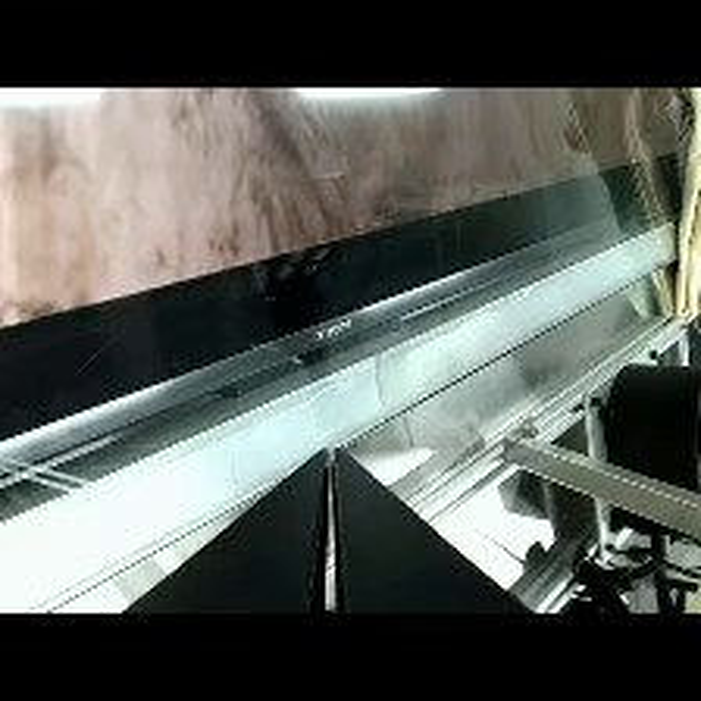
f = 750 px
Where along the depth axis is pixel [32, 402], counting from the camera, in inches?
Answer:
~11.5 in
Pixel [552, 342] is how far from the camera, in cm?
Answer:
~58.8 cm
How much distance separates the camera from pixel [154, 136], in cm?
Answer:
~32.3 cm
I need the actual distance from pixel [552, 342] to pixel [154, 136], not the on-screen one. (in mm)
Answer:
~374 mm
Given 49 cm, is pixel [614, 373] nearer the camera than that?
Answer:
no
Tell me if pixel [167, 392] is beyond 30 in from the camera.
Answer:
no
